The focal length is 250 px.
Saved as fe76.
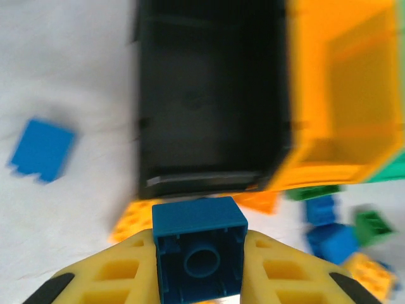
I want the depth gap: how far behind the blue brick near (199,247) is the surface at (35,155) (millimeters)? approximately 100 mm
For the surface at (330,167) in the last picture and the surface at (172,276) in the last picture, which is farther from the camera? the surface at (330,167) in the last picture
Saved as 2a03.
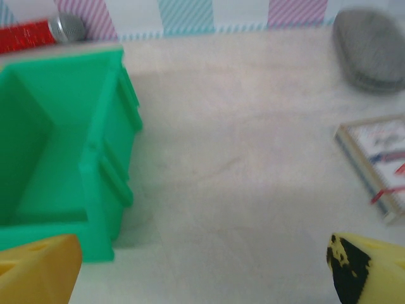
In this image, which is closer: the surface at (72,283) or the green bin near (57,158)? the surface at (72,283)
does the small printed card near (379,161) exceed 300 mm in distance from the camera no
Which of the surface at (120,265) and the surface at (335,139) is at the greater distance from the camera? the surface at (335,139)
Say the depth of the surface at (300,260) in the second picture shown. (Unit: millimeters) approximately 174 mm
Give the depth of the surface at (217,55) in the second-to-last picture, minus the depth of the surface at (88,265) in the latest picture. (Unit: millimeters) 64 mm
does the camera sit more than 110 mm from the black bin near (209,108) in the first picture yes
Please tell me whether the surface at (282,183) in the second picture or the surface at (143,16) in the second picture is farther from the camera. the surface at (143,16) in the second picture
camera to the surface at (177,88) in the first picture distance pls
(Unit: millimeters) approximately 242 mm
